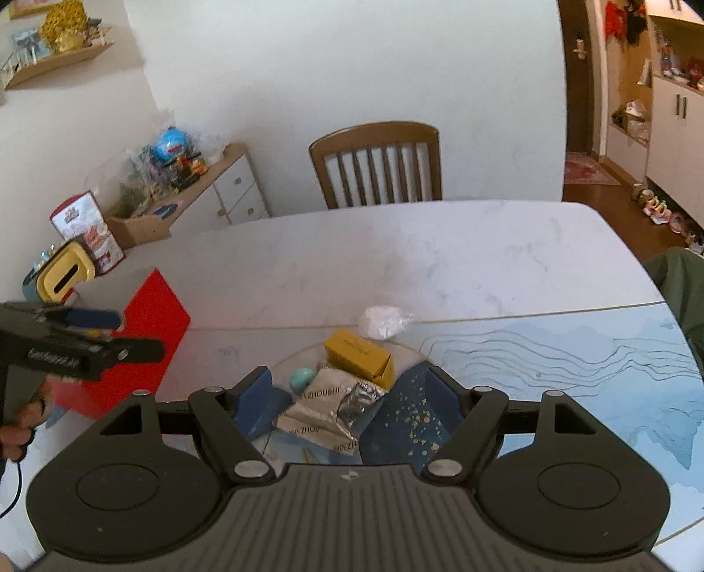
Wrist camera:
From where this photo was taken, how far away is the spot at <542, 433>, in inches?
About 2.5 inches.
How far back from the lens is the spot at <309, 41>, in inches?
About 34.5 inches.
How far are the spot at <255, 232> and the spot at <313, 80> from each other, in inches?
About 28.3 inches.
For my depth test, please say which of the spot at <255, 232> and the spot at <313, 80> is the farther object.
The spot at <313, 80>.
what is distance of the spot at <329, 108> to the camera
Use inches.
About 41.1 inches.
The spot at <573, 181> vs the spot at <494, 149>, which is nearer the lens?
The spot at <494, 149>.
